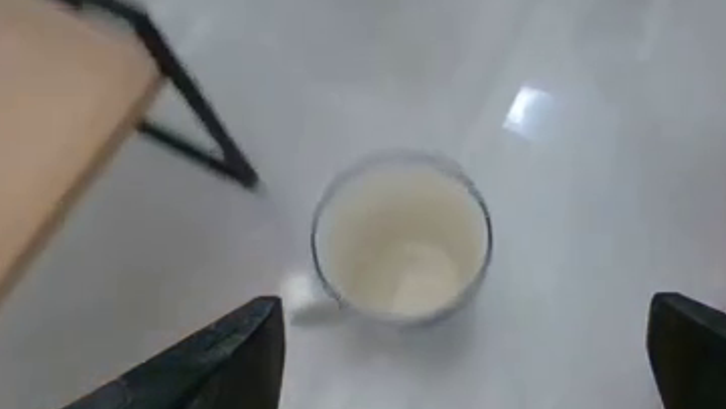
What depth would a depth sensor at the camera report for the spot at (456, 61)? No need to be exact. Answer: 461 millimetres
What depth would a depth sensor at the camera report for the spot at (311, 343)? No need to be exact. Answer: 401 millimetres
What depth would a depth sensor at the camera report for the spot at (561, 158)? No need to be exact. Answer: 424 millimetres
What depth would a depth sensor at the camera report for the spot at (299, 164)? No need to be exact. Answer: 447 millimetres
